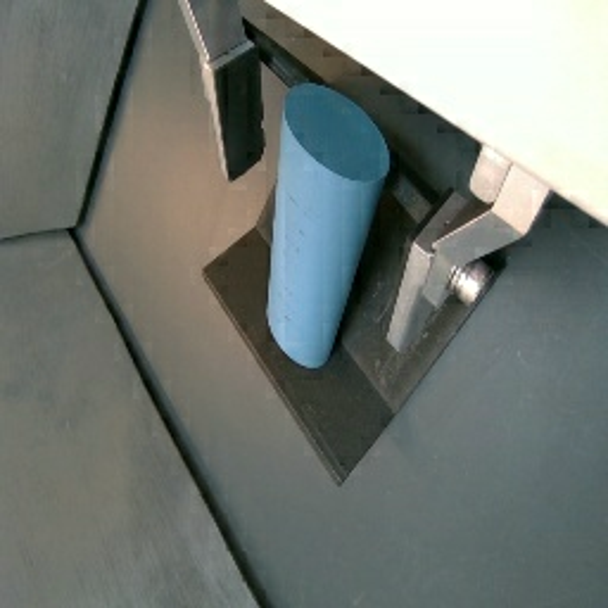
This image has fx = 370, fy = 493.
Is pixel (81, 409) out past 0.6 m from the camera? No
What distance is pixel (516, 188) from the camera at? About 0.082 m.
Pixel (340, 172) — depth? About 0.118 m from the camera.
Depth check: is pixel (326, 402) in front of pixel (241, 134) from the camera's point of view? No
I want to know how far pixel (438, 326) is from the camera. About 0.179 m from the camera.
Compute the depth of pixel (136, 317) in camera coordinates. Roughly 0.321 m from the viewpoint.
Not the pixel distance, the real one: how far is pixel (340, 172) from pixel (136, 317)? Somewhere around 0.258 m.
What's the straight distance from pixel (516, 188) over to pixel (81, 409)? It's about 0.324 m.
